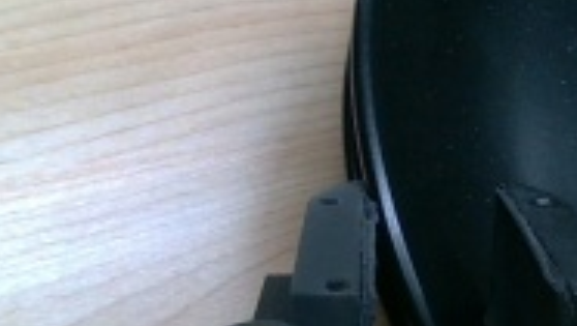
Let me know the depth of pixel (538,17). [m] 0.169m
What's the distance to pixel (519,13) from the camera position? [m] 0.167m
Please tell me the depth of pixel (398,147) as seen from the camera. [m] 0.122m
